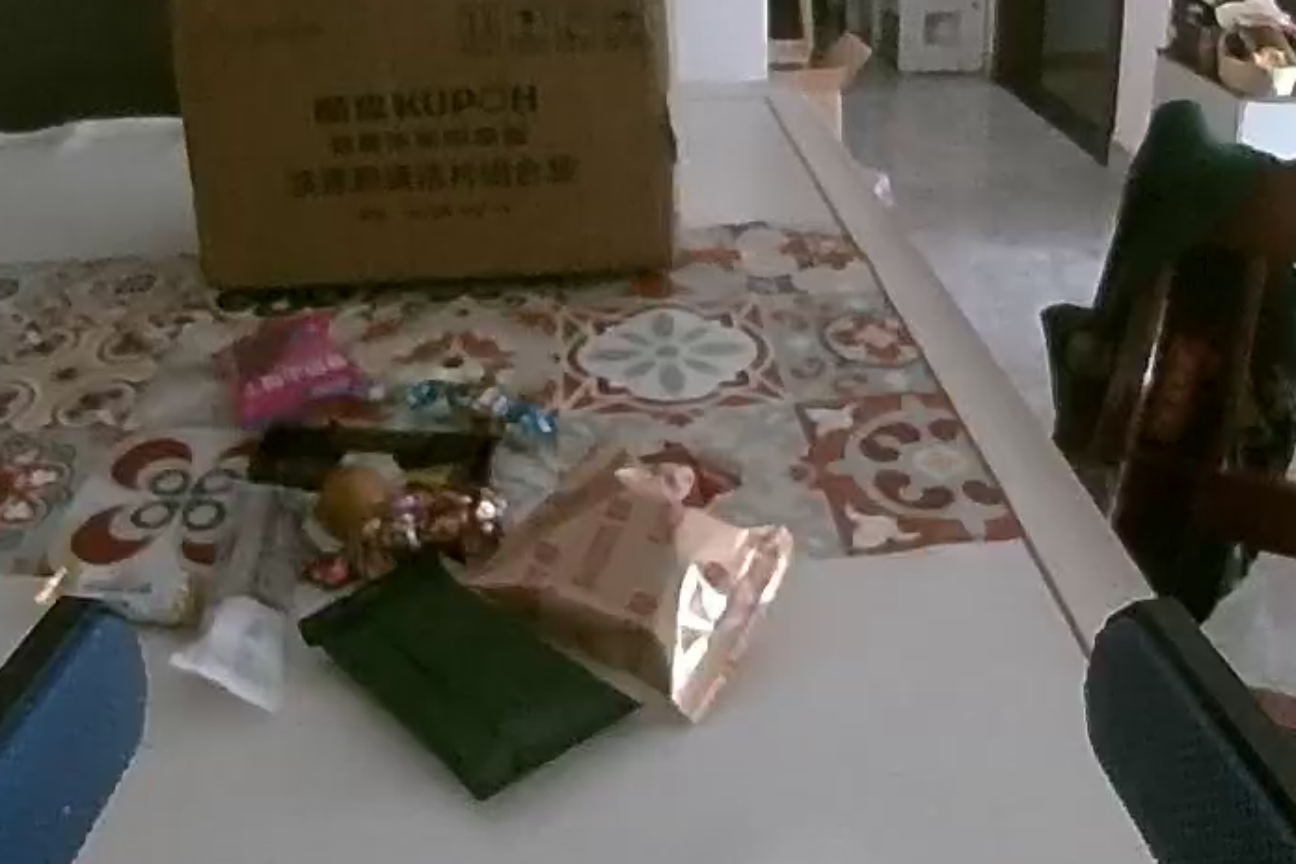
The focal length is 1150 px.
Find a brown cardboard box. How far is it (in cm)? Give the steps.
Position in the image: (449, 110)
Edges: (186, 123), (669, 101)
Apparent span = sqrt((669 - 186)**2 + (123 - 101)**2) = 484 px
Real span ~ 22.5 cm
Depth = focal length * real span / apparent span = 1150 * 22.5 / 484 = 53.5 cm
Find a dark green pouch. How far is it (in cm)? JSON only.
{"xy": [490, 699], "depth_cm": 28.7}
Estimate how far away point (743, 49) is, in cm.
165.8
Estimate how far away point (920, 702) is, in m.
0.29
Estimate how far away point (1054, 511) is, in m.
0.36
